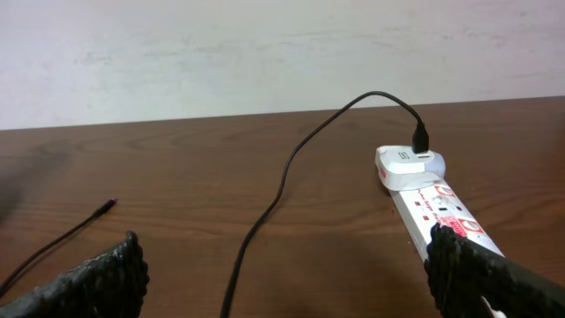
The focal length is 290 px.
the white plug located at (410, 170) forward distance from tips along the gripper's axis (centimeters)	21.1
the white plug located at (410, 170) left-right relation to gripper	right
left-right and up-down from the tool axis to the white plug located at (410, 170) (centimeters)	right 14.4, down 7.4
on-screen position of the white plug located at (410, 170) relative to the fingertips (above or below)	above
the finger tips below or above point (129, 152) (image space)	below
